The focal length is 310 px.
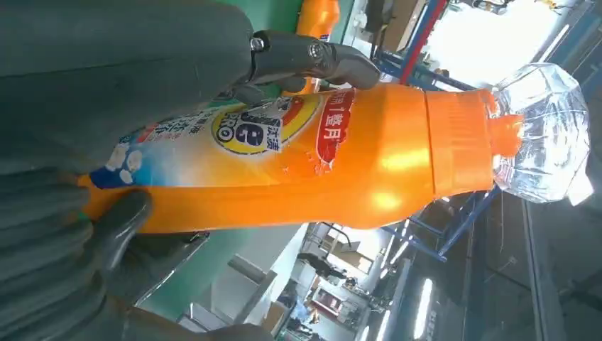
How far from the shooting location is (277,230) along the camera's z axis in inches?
65.86
